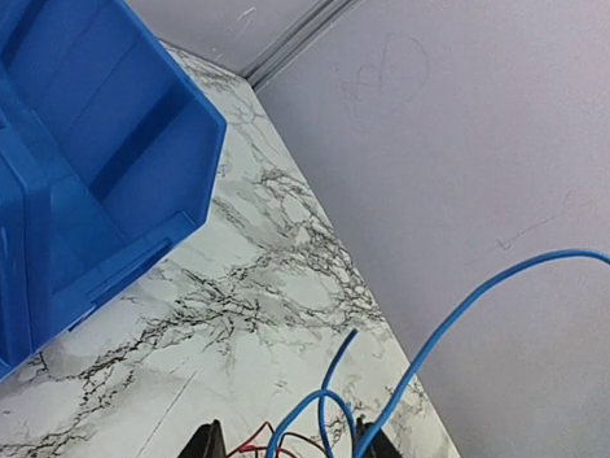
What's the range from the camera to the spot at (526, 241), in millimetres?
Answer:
516 mm
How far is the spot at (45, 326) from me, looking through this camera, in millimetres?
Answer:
143 mm
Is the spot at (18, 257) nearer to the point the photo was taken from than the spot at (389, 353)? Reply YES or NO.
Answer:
YES
